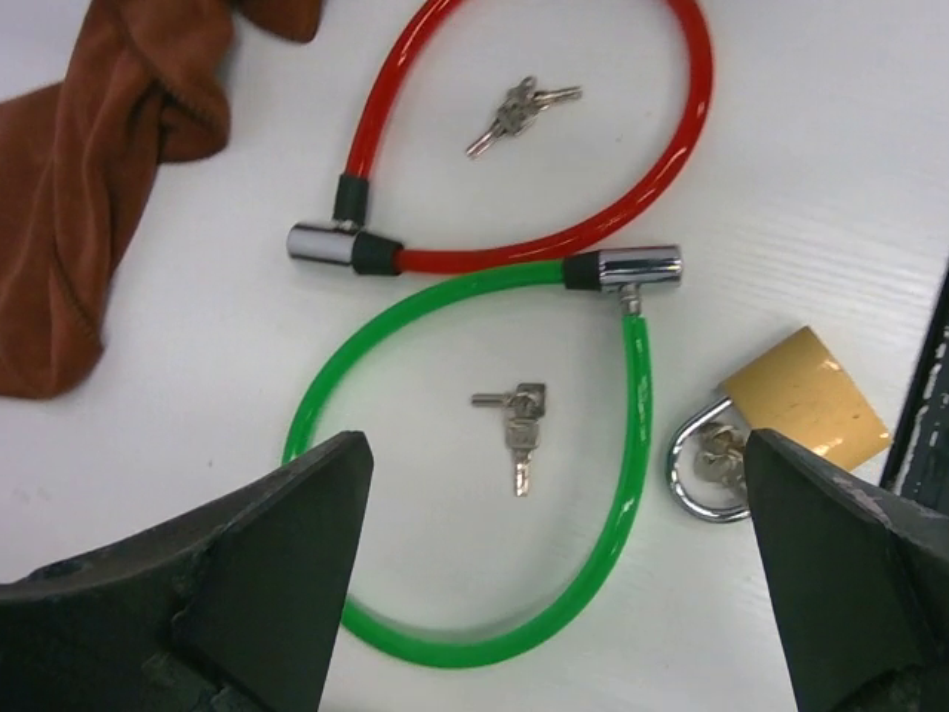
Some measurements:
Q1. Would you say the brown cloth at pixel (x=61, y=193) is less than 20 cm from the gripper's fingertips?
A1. no

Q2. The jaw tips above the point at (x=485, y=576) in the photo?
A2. yes

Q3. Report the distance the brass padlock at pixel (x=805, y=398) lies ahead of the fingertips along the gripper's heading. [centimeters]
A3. 9

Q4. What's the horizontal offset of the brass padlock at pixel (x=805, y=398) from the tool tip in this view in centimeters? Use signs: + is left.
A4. -11

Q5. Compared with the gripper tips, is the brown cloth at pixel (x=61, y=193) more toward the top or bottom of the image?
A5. top

